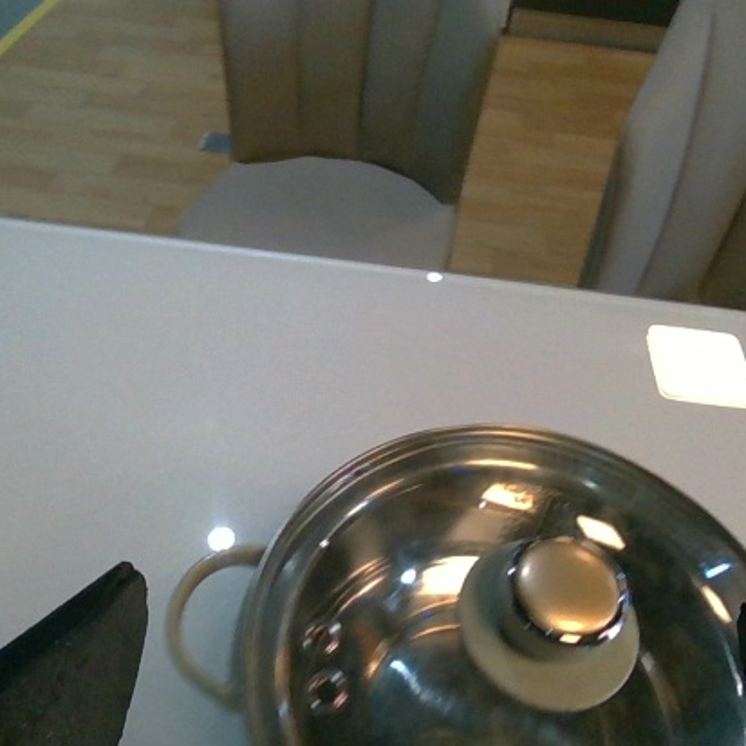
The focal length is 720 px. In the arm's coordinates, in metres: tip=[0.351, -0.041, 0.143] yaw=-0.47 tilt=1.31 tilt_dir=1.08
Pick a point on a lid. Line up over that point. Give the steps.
Lid: at (494, 669)
Spot straight below the gripper: below the image
Gap right in the image ≈ 0.051 m
Gap up in the image ≈ 0.073 m
Image right, in the arm's axes = (cos(yaw), sin(yaw)) = (cos(-0.47), sin(-0.47)) = (0.892, -0.453)
Image up, in the arm's axes = (-sin(yaw), cos(yaw)) = (0.453, 0.892)
Move = gap right * image right + gap up * image up = 0.051 * (0.892, -0.453) + 0.073 * (0.453, 0.892) = (0.079, 0.042) m
New position = tip + move = (0.351, -0.041) + (0.079, 0.042) = (0.430, 0.001) m
Length of the move = sqrt(0.079^2 + 0.042^2) = 0.089 m
Lined up already (within 0.02 m)? 0.089 >= 0.02, so no
